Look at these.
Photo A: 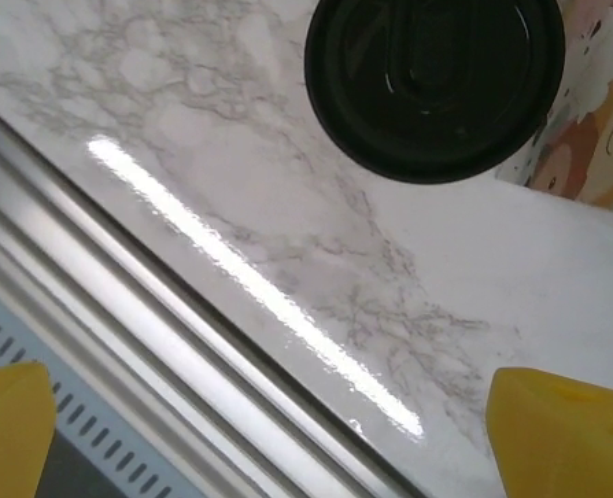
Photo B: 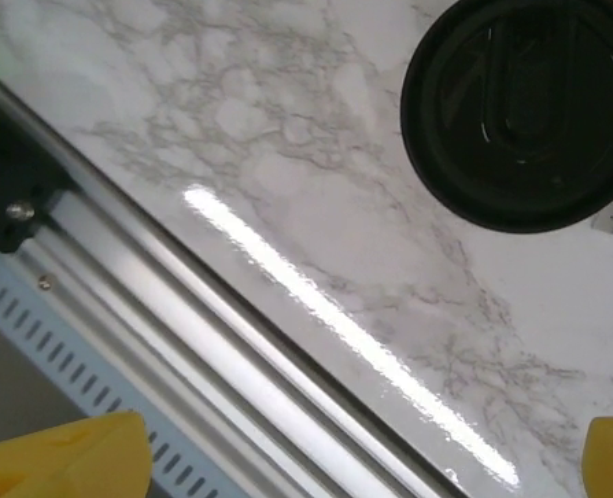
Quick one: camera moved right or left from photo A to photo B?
left
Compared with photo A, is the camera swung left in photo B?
yes
